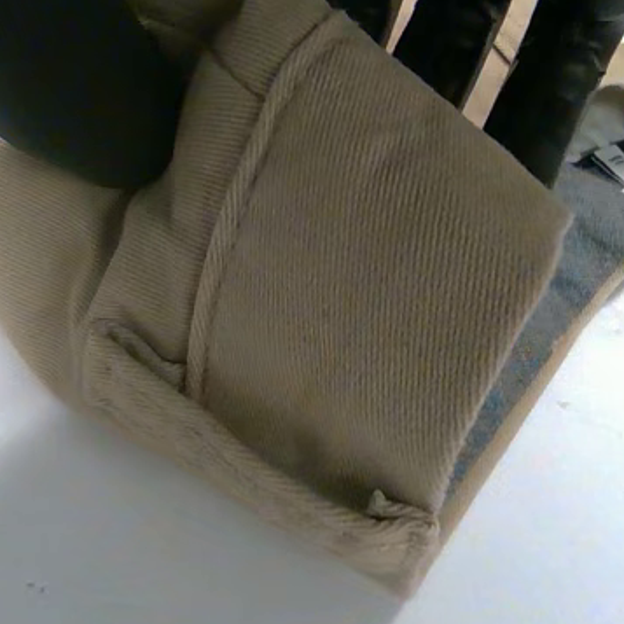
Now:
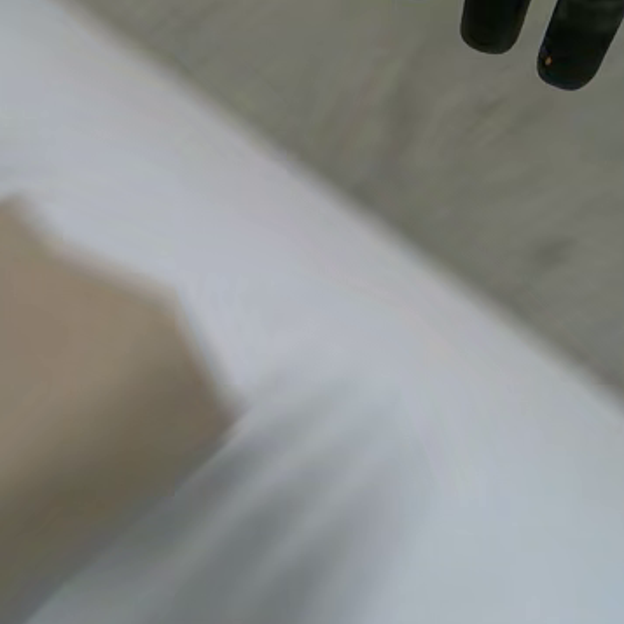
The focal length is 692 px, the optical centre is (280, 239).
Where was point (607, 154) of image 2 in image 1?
out of view
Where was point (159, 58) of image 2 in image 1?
out of view
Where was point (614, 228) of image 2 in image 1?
out of view
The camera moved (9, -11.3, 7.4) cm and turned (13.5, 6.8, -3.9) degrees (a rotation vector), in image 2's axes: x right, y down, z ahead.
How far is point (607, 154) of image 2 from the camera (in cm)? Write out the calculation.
Match in image 1: out of view, so can't triangulate
Estimated depth ~ 56.2 cm
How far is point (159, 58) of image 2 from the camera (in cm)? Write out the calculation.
Match in image 1: out of view, so can't triangulate
Estimated depth ~ 79.1 cm
